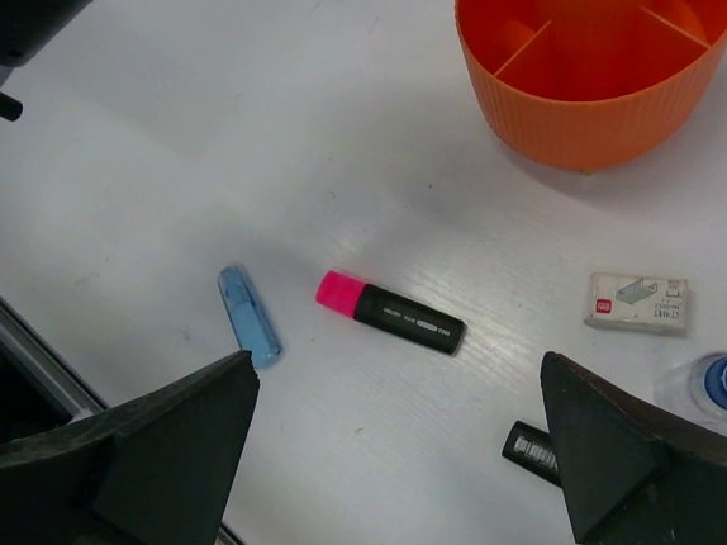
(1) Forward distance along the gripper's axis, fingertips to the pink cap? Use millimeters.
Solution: I'd say 145 millimetres.
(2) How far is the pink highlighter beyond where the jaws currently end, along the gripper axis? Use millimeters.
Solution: 133 millimetres forward.
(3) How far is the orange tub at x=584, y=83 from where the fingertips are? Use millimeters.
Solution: My estimate: 229 millimetres.
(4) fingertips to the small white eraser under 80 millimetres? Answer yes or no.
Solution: no
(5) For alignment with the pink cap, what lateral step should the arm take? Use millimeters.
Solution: For the pink cap: 49 millimetres left.
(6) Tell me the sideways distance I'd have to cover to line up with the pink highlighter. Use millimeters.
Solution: I'd say 28 millimetres left.
